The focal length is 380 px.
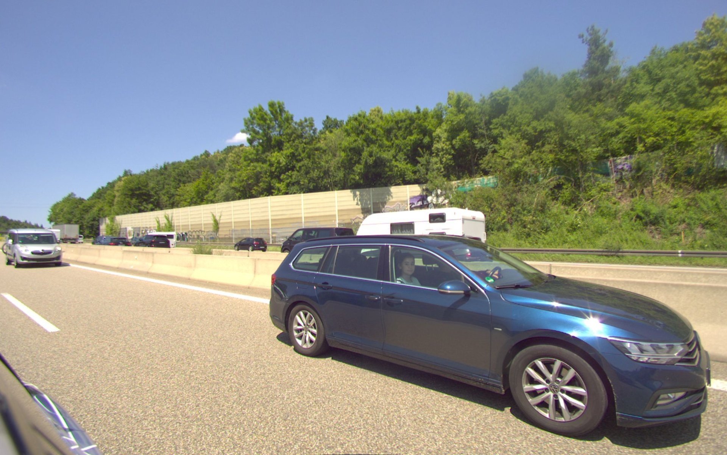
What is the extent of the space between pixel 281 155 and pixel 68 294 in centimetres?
3773

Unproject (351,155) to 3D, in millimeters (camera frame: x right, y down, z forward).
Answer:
(-649, -7388, 40524)

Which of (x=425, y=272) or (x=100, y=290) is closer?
(x=425, y=272)

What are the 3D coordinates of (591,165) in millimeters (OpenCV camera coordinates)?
(19785, -4954, 32033)

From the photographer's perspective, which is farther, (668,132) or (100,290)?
(668,132)

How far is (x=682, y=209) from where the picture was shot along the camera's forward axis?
2552 centimetres

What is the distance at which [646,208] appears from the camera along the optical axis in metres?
26.0

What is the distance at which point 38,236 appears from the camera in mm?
19660

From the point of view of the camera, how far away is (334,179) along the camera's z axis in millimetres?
43586

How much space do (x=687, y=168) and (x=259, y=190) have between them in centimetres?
4416

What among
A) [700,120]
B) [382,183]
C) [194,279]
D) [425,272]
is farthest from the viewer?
[382,183]

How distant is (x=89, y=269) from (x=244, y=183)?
35.1 metres

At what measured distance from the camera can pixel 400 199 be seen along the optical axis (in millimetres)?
41096

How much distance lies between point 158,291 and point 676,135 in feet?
116

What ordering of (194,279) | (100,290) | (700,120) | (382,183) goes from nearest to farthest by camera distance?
(100,290), (194,279), (700,120), (382,183)

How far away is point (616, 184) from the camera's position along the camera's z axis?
30.2 meters

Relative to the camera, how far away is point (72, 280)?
1305 cm

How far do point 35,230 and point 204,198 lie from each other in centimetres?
5357

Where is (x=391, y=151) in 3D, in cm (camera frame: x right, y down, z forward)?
(409, -878, 4553)

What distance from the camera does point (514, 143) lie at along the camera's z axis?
34319 millimetres

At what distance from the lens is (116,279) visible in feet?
43.1

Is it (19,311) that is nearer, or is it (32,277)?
(19,311)

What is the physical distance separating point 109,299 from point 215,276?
3112 mm
